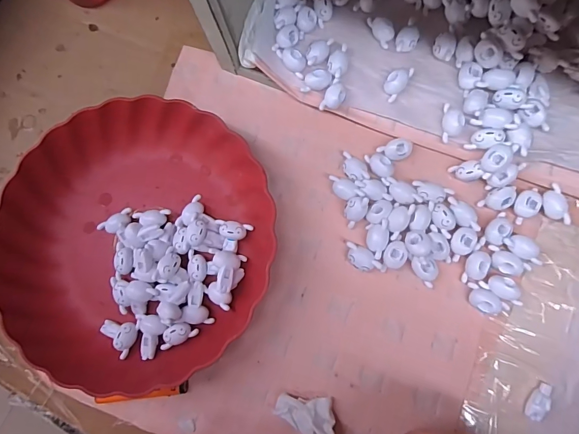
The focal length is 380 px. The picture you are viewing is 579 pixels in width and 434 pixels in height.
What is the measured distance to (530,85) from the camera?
0.328m

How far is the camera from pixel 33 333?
0.309 metres

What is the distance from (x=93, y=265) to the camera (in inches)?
14.02

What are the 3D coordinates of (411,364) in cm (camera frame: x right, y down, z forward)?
(10.1, 12.2, 31.6)

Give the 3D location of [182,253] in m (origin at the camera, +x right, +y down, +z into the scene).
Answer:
(-0.098, 0.033, 0.338)

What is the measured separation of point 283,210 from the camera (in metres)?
0.350

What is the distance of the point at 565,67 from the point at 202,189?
13.26 inches

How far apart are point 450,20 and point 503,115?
103 mm

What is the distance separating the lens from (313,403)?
0.305 meters

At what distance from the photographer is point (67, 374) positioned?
29.5 cm

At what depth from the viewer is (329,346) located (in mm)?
323

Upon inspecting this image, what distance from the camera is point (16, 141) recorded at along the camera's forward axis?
1.300 feet

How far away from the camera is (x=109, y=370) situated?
0.314 metres

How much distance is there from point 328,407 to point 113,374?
182mm

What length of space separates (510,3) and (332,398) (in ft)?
1.182

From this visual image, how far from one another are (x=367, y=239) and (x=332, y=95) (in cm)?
13.0

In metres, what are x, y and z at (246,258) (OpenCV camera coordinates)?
(-0.039, 0.038, 0.336)

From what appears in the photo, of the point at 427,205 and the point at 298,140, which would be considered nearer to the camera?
the point at 427,205

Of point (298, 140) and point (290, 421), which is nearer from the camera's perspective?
point (290, 421)

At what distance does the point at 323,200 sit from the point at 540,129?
188 millimetres
